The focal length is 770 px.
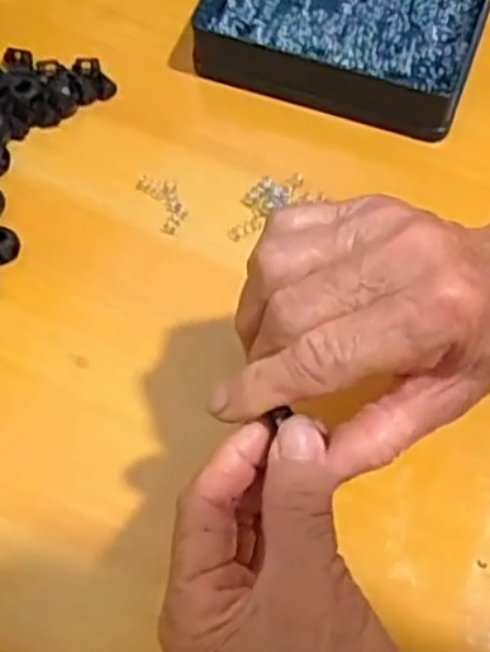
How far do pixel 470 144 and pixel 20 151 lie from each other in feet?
0.79

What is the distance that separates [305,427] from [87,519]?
0.441ft

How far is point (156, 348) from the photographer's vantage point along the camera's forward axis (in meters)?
0.38

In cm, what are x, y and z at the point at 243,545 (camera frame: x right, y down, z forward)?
(0.0, 8.0, 27.3)

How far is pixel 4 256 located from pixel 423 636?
272 mm

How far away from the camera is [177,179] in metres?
0.42

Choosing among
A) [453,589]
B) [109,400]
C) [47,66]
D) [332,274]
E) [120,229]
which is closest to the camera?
[332,274]

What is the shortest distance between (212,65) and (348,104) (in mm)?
78

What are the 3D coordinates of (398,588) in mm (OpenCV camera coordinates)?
(67, 115, 320)

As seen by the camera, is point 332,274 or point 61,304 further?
point 61,304

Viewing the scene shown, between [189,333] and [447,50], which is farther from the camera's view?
[447,50]

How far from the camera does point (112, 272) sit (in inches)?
15.66

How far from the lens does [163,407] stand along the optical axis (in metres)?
0.37

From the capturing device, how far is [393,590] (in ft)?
1.05

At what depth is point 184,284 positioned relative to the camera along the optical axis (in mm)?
395

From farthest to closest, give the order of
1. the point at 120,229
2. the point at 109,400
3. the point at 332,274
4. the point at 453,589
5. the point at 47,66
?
1. the point at 47,66
2. the point at 120,229
3. the point at 109,400
4. the point at 453,589
5. the point at 332,274

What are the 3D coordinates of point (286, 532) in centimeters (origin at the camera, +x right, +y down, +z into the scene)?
(1.3, 6.5, 23.6)

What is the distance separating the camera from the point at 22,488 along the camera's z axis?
0.35 metres

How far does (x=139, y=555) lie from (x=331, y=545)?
13.1cm

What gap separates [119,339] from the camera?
0.38 meters

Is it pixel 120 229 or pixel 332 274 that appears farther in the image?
pixel 120 229

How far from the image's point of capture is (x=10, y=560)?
337 mm

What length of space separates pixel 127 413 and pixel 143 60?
21.4cm
